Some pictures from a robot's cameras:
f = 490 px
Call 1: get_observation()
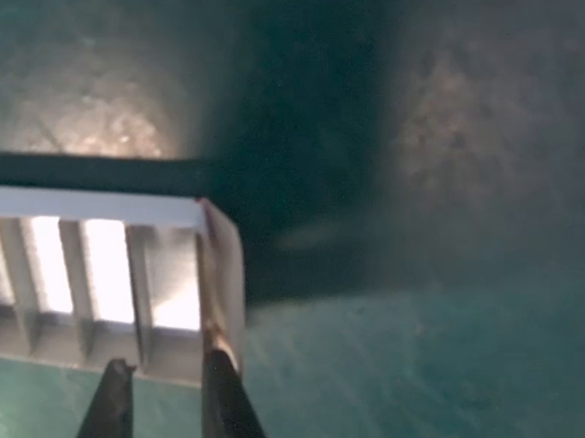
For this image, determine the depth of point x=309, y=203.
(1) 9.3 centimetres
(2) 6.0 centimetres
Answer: (1) 9.3 centimetres
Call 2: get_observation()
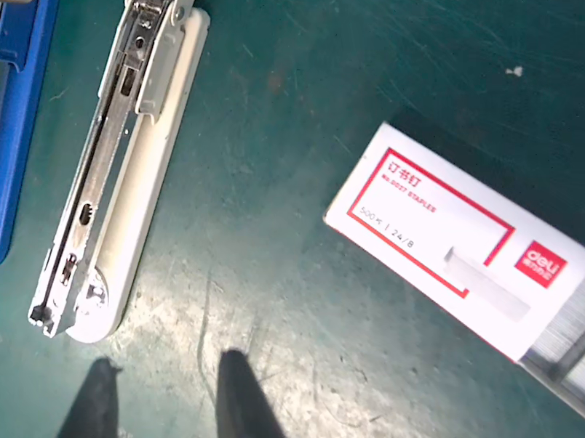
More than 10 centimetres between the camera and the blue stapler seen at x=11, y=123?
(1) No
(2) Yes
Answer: (2) Yes
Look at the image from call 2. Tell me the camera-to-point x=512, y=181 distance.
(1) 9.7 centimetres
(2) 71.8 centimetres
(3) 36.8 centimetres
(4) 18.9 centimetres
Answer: (4) 18.9 centimetres
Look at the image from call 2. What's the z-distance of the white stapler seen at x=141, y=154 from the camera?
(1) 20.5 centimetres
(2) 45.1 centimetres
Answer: (1) 20.5 centimetres
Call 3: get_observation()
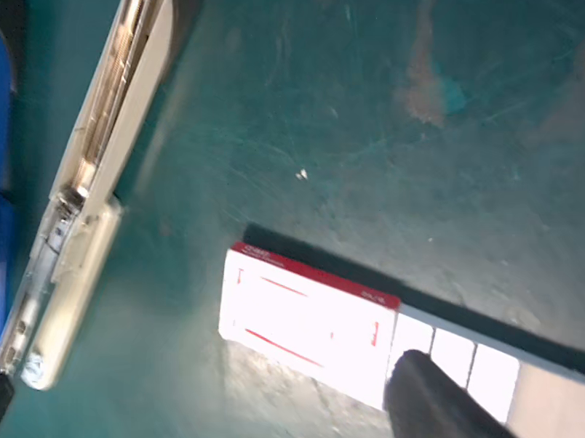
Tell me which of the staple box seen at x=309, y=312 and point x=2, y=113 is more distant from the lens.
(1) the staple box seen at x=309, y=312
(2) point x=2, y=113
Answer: (2) point x=2, y=113
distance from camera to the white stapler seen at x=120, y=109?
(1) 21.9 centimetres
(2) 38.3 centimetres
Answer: (1) 21.9 centimetres
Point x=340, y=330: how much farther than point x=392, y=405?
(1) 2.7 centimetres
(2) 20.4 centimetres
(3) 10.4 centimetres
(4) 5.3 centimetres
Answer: (3) 10.4 centimetres
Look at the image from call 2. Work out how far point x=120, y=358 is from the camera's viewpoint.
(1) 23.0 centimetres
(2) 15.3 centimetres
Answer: (1) 23.0 centimetres
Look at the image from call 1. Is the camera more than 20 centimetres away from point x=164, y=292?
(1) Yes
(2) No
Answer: (2) No
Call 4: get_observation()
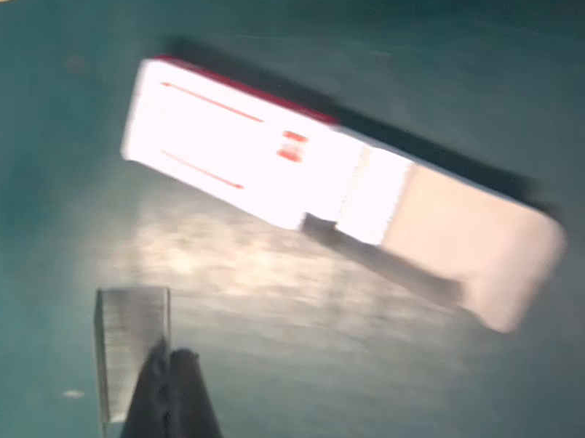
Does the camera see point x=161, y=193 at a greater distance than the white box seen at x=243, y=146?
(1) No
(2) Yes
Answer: (2) Yes
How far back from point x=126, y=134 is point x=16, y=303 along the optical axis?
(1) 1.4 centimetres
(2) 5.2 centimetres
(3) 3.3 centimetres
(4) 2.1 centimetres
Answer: (2) 5.2 centimetres
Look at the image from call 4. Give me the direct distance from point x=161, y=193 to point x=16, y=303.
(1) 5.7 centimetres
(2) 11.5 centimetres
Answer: (2) 11.5 centimetres
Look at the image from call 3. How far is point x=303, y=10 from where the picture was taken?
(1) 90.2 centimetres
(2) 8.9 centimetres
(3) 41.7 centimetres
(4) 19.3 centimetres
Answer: (4) 19.3 centimetres
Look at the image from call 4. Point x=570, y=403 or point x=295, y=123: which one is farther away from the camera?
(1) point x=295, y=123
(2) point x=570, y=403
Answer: (2) point x=570, y=403
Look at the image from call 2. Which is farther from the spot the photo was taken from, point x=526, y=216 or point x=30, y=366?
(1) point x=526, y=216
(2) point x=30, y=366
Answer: (2) point x=30, y=366
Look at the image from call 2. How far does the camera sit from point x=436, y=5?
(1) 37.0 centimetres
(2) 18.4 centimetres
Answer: (2) 18.4 centimetres
